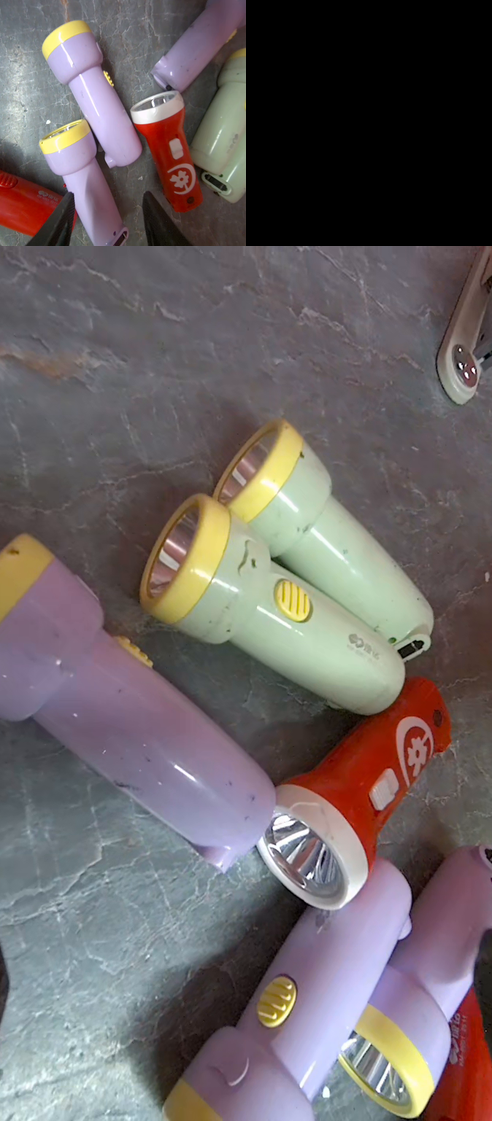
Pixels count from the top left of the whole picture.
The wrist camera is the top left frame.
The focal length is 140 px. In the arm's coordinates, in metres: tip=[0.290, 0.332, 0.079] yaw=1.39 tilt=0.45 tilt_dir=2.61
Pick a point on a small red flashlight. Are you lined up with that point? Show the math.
Small red flashlight: at (166, 148)
Where the gripper would land: (100, 177)
Error right in the picture ≈ 0.061 m
Error up in the picture ≈ 0.025 m
Picture right, in the arm's axes = (cos(yaw), sin(yaw)) = (cos(1.39), sin(1.39)) = (0.180, 0.984)
Picture up, in the arm's axes = (-sin(yaw), cos(yaw)) = (-0.984, 0.180)
Move = error right × picture right + error up × picture up = 0.061 × (0.180, 0.984) + 0.025 × (-0.984, 0.180) = (-0.014, 0.065) m
Goal = tip + move = (0.290, 0.332) + (-0.014, 0.065) = (0.276, 0.397) m
Length of the move = √((-0.014)² + 0.065²) = 0.066 m
Lined up (within 0.02 m)? 0.066 ≥ 0.02, so no
